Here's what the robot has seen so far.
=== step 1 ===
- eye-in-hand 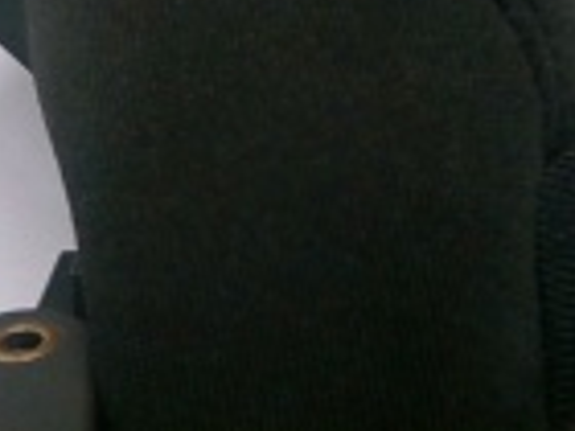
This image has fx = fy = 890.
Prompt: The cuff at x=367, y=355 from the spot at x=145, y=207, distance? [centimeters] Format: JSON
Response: {"result_cm": 2.1}

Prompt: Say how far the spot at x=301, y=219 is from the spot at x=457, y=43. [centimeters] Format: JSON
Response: {"result_cm": 2.0}

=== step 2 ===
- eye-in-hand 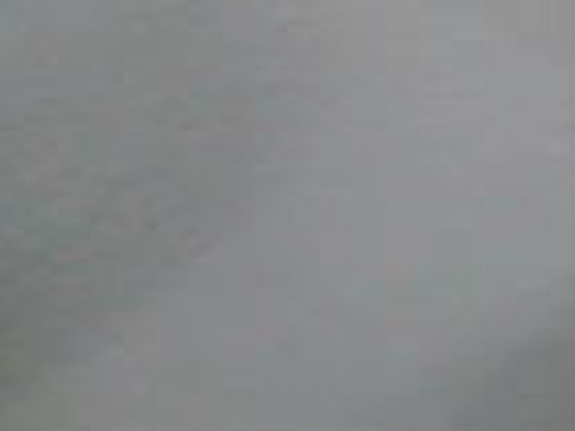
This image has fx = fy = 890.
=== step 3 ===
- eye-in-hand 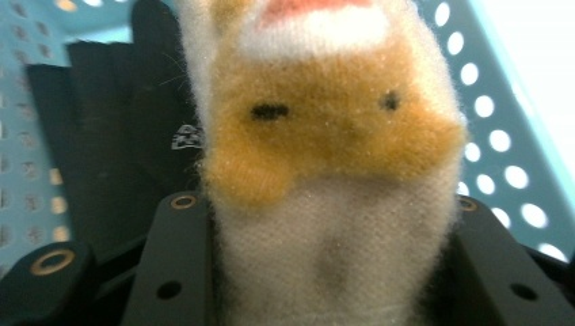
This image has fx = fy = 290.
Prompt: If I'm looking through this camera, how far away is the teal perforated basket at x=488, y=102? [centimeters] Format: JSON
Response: {"result_cm": 11.8}

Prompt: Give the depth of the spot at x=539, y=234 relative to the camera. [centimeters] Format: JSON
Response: {"result_cm": 11.0}

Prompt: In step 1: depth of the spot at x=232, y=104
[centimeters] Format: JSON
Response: {"result_cm": 7.1}

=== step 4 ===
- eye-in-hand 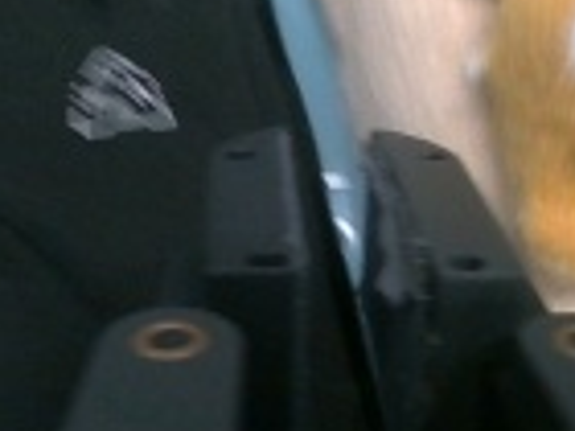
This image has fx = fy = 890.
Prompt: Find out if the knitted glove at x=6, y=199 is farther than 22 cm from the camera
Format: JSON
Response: {"result": false}

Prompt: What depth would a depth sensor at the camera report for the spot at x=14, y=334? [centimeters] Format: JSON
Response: {"result_cm": 12.8}

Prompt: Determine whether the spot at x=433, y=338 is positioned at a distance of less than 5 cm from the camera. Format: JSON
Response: {"result": false}

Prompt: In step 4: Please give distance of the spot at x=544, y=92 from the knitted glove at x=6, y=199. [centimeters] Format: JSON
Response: {"result_cm": 7.8}

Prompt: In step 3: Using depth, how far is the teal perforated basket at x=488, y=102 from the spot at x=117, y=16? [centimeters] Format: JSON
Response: {"result_cm": 21.3}

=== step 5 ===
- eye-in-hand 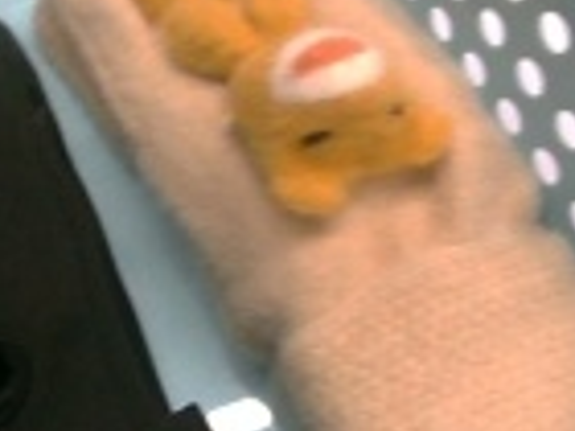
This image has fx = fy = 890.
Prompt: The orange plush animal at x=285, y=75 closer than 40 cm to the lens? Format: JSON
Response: {"result": true}

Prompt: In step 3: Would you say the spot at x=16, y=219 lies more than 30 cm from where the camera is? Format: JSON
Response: {"result": false}

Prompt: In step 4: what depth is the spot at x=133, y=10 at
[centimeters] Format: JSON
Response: {"result_cm": 14.3}

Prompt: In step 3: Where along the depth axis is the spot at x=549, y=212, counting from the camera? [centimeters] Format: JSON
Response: {"result_cm": 10.5}

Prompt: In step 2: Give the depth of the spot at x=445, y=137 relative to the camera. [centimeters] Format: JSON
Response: {"result_cm": 10.5}

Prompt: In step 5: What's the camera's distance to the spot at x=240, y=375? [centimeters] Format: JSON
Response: {"result_cm": 21.3}

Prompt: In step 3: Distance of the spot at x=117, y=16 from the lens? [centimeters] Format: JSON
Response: {"result_cm": 18.6}

